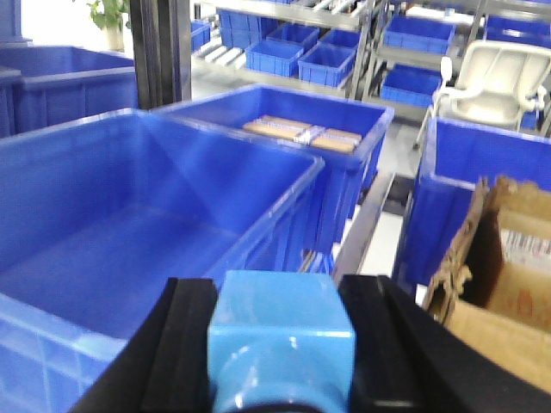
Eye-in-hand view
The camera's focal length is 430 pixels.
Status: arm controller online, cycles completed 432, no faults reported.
Q: Using depth, how far is the cardboard box located at (508,284) from the pale blue block located at (280,318)? In centimeters, please.
A: ~36.5 centimeters
Q: In terms of distance to the camera, which is greater: the cardboard box located at (508,284) or the pale blue block located at (280,318)?
A: the cardboard box
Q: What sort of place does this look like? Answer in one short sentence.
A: It looks like a storage or sorting area filled with blue bins.
Q: In terms of depth, which comes first from the camera: pixel (220,168) or pixel (434,315)?
A: pixel (434,315)
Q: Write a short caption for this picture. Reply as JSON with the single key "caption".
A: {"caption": "A gripper with a light blue object in front of rows of blue bins"}
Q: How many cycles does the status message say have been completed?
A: 432 cycles
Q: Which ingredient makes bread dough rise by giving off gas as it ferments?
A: Yeast
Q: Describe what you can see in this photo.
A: A dark gripper at the bottom of the view has a light blue, rounded square object between its fingers. Behind it are many blue bins, including a large empty-looking one on the left, with brown cardboard on the right. Something white stands among the bins at the upper right.
Q: What's the depth of pixel (361,132) in this frame? In centimeters, please.
A: ~102.6 centimeters
